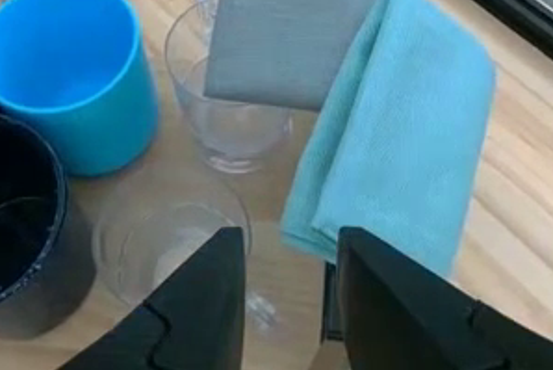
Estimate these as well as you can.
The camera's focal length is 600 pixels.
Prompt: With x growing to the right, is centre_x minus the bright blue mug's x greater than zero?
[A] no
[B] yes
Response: [B] yes

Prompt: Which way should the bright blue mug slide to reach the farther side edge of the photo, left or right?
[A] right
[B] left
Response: [A] right

